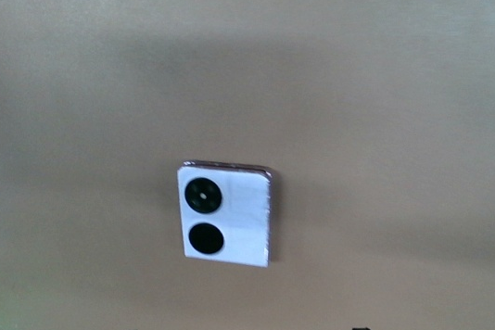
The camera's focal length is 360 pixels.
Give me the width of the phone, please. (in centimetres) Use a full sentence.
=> The physical width of the phone comes out to 7.5 cm.
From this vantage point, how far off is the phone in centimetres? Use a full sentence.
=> The phone sits 28.6 cm from the camera.
